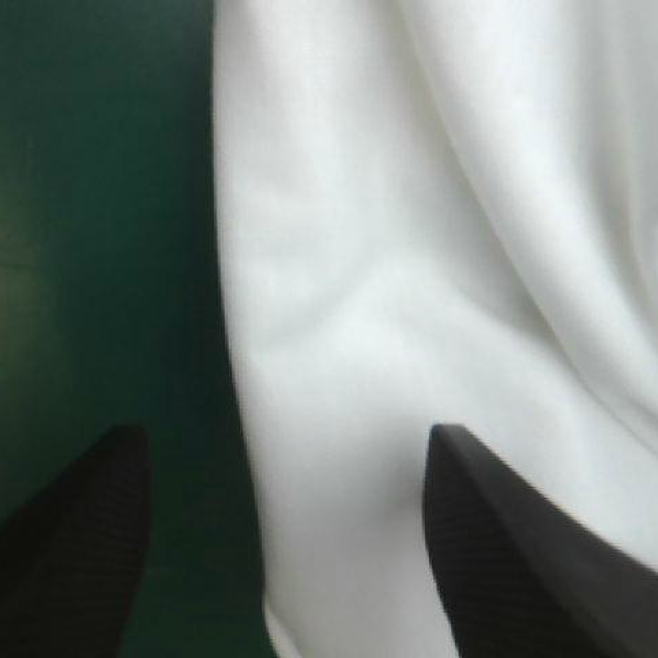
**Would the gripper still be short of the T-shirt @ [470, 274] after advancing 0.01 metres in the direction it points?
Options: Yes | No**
Yes

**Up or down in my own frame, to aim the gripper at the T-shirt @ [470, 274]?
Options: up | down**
up

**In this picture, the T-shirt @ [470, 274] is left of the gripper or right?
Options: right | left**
right

